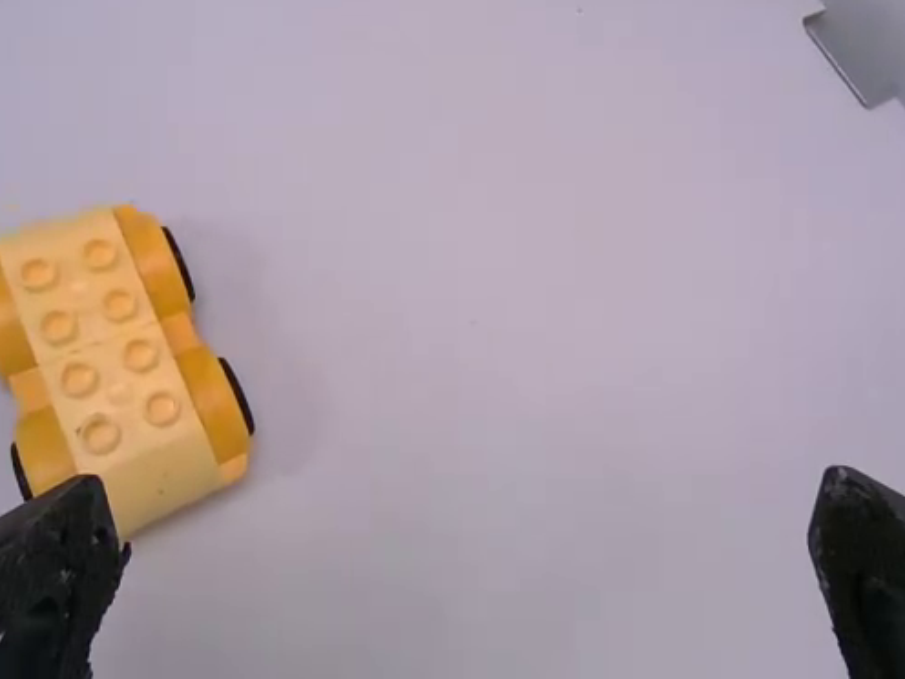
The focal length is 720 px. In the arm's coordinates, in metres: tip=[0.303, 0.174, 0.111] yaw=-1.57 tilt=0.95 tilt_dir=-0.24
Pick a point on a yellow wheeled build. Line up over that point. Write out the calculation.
Yellow wheeled build: at (75, 305)
Spot straight below the gripper: (321, 563)
Gap right in the picture ≈ -0.076 m
Gap up in the picture ≈ 0.061 m
Picture right, in the arm's axes = (cos(yaw), sin(yaw)) = (cos(-1.57), sin(-1.57)) = (0.001, -1.000)
Picture up, in the arm's axes = (-sin(yaw), cos(yaw)) = (1.000, 0.001)
Move = gap right × picture right + gap up × picture up = -0.076 × (0.001, -1.000) + 0.061 × (1.000, 0.001) = (0.061, 0.076) m
Goal = tip + move = (0.303, 0.174) + (0.061, 0.076) = (0.364, 0.250) m
Length of the move = √(0.061² + 0.076²) = 0.097 m
Lined up before the move (within 0.02 m)? 0.097 ≥ 0.02, so no
